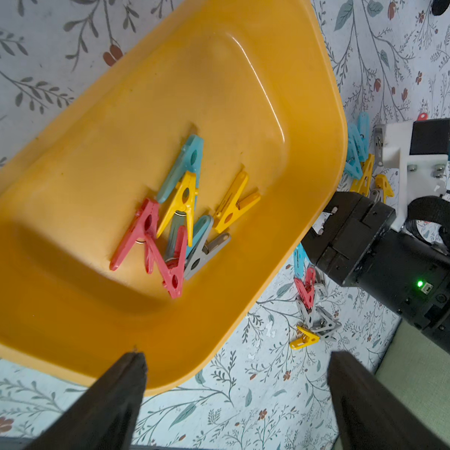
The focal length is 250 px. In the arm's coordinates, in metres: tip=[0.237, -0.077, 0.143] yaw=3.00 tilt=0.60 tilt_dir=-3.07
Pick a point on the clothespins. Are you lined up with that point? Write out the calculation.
Clothespins: at (173, 225)
Spot straight below the gripper: (152, 246)
Offset right in the picture ≈ 0.018 m
Offset up in the picture ≈ 0.011 m
Picture right, in the arm's axes = (cos(yaw), sin(yaw)) = (cos(3.00), sin(3.00)) = (-0.990, 0.141)
Picture up, in the arm's axes = (-sin(yaw), cos(yaw)) = (-0.141, -0.990)
Move = offset right · picture right + offset up · picture up = 0.018 · (-0.990, 0.141) + 0.011 · (-0.141, -0.990) = (-0.019, -0.008) m
New position = tip + move = (0.237, -0.077) + (-0.019, -0.008) = (0.218, -0.085) m
Length of the move = √((-0.019)² + (-0.008)²) = 0.021 m
Lined up (within 0.02 m)? 0.021 ≥ 0.02, so no
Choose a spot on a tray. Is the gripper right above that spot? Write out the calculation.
Tray: at (56, 254)
Spot straight below the gripper: (152, 246)
Offset right in the picture ≈ -0.059 m
Offset up in the picture ≈ 0.007 m (measured in the arm's xy plane; from this camera angle, the point appears below the landing spot)
Picture right, in the arm's axes = (cos(yaw), sin(yaw)) = (cos(3.00), sin(3.00)) = (-0.990, 0.141)
Picture up, in the arm's axes = (-sin(yaw), cos(yaw)) = (-0.141, -0.990)
Move = offset right · picture right + offset up · picture up = -0.059 · (-0.990, 0.141) + 0.007 · (-0.141, -0.990) = (0.057, -0.015) m
New position = tip + move = (0.237, -0.077) + (0.057, -0.015) = (0.294, -0.092) m
Length of the move = √(0.057² + (-0.015)²) = 0.059 m
Lined up (within 0.02 m)? 0.059 ≥ 0.02, so no
